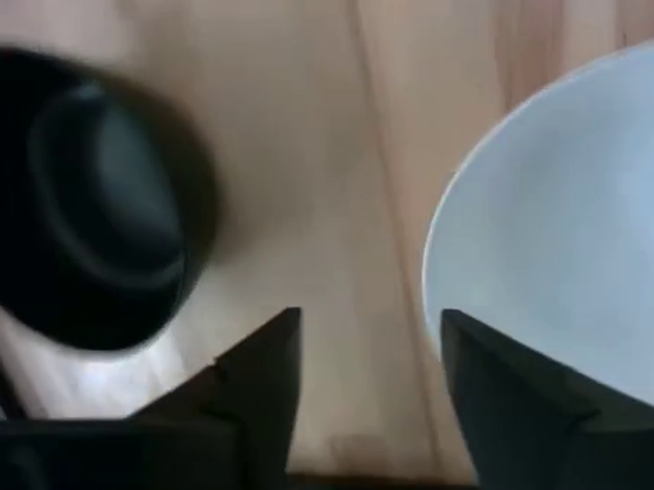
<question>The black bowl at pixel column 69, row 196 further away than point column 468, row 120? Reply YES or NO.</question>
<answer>YES</answer>
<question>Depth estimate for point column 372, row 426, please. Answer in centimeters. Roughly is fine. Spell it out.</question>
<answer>Twenty-nine centimetres</answer>
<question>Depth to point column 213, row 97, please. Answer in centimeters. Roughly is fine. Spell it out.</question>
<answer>Twenty-four centimetres</answer>
